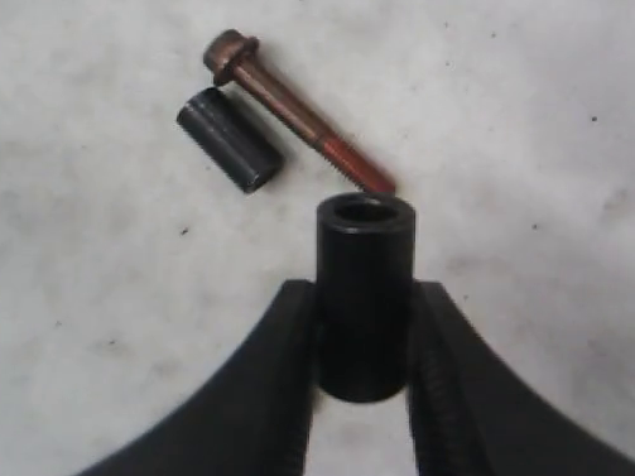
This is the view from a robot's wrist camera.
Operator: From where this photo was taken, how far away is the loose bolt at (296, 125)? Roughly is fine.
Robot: 19 cm
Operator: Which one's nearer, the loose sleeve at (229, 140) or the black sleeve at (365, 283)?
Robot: The black sleeve
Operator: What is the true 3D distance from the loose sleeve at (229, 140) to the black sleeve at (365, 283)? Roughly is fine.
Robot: 10 cm
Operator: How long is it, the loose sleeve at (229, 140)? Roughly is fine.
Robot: 3 cm
